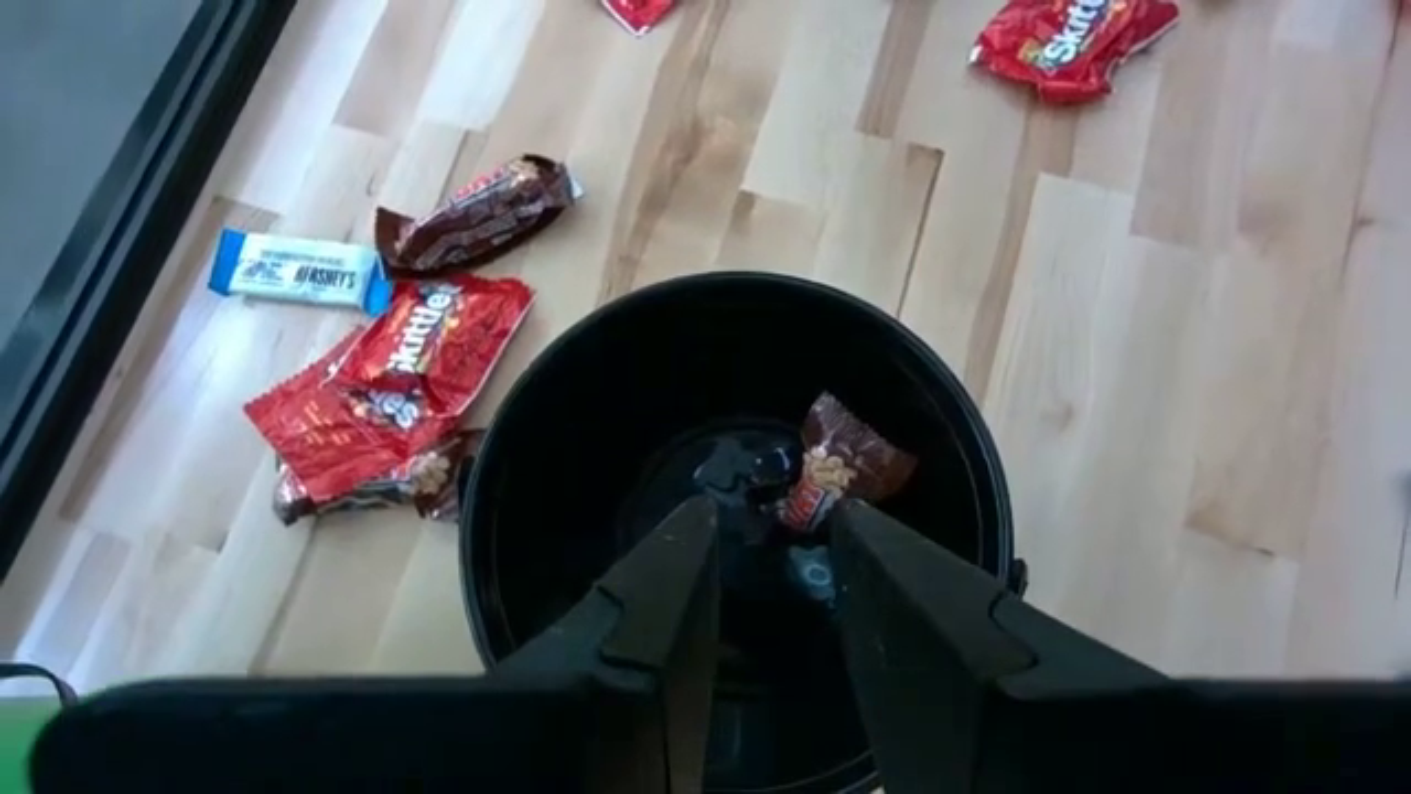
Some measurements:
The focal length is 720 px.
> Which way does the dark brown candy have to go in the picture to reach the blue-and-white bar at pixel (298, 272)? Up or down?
up
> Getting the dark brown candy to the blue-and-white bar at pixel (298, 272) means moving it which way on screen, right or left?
left
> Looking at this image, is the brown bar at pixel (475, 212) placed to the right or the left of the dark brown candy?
left
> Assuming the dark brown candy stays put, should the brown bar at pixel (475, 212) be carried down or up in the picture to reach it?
down
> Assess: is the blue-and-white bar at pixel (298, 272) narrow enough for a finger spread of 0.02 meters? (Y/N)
N
